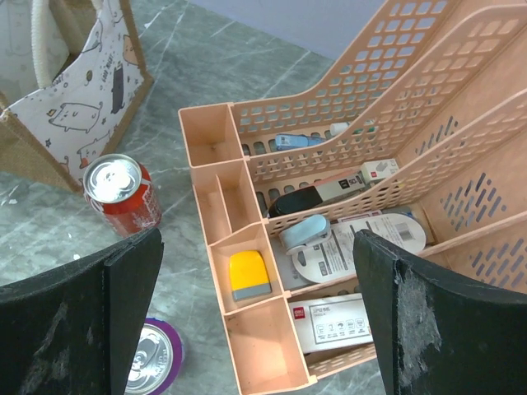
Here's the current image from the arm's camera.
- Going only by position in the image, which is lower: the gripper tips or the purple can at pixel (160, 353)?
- The purple can at pixel (160, 353)
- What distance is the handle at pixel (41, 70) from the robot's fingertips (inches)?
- 11.1 in
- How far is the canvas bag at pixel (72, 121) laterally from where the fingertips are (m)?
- 0.215 m left
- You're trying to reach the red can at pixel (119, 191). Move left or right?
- Left
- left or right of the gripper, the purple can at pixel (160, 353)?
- Left
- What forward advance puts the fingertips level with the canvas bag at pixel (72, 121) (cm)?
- 20.4 cm
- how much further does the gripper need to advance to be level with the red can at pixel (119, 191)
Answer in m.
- 0.119 m
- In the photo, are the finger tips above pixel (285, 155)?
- No
